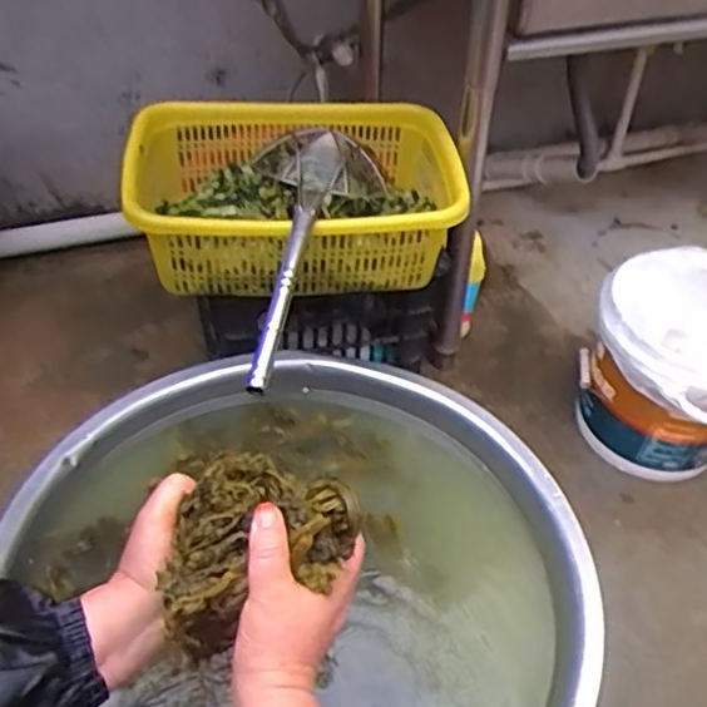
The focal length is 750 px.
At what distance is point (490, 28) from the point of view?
885 mm

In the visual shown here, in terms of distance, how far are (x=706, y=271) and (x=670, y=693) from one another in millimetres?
588

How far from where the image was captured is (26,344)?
1.301 metres

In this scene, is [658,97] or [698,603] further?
[658,97]

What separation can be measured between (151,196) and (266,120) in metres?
0.206

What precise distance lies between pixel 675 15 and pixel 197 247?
712 mm

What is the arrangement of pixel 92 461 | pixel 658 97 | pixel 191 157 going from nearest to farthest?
pixel 92 461
pixel 191 157
pixel 658 97

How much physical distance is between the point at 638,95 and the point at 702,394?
2.919ft

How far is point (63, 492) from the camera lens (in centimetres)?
91.8

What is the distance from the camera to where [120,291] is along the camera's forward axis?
4.563ft

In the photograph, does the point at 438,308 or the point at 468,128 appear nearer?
the point at 468,128

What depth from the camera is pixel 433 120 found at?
107.2cm

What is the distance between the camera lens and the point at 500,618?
34.20 inches

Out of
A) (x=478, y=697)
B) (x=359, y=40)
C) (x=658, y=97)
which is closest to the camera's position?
(x=478, y=697)

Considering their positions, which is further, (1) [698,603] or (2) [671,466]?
(2) [671,466]

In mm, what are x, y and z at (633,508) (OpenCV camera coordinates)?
(414, 229, 1106)

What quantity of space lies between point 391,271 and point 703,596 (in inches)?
23.98

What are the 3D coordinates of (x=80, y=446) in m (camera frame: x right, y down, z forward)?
(-0.343, 0.118, 0.943)

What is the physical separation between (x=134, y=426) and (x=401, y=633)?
1.438ft

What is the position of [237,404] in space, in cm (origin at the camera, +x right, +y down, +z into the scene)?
(-16.2, 7.1, 104.9)

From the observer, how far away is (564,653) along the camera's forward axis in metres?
0.809

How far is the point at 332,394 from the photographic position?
107.2cm

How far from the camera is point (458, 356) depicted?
128.0 cm
